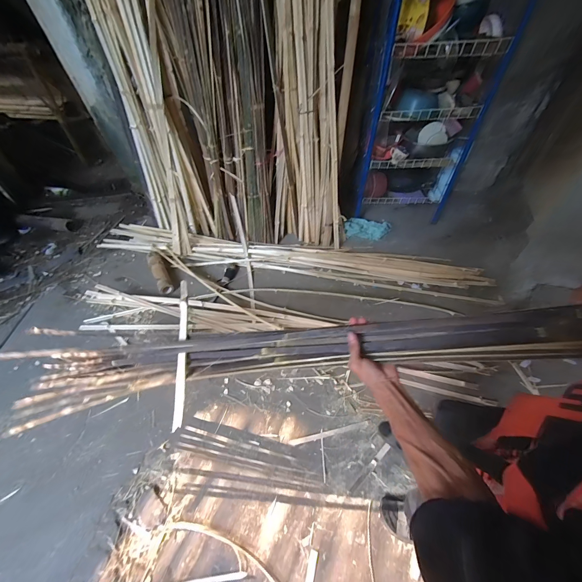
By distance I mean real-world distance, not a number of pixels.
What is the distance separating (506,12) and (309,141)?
99.5 cm

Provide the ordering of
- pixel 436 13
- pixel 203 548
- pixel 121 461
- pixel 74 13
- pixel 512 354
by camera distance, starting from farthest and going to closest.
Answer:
pixel 74 13
pixel 436 13
pixel 121 461
pixel 203 548
pixel 512 354

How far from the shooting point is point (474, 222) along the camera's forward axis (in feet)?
5.832

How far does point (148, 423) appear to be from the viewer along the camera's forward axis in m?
1.136

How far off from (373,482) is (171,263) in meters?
1.463

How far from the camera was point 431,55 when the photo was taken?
1.189 metres

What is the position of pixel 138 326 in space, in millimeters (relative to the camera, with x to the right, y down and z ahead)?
(-776, 183, 1407)

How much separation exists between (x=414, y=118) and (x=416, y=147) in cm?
19.3

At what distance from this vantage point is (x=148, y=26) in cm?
118.0

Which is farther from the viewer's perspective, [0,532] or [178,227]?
[178,227]

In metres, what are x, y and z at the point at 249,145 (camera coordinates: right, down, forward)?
(-0.214, -0.740, 1.404)

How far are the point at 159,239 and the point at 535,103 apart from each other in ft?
7.912

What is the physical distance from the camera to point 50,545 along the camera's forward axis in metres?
0.907

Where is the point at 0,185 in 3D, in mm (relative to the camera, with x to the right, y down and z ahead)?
(-2049, -743, 1948)

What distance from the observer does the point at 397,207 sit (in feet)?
6.025

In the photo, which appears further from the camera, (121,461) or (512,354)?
(121,461)

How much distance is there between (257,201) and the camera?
1.579 meters

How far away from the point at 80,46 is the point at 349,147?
5.050 feet

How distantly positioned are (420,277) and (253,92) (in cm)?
123.4

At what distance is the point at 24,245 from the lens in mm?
1863

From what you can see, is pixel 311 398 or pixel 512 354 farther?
pixel 311 398

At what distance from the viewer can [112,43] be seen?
1271 mm

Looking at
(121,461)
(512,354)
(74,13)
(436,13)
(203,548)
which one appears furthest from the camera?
(74,13)
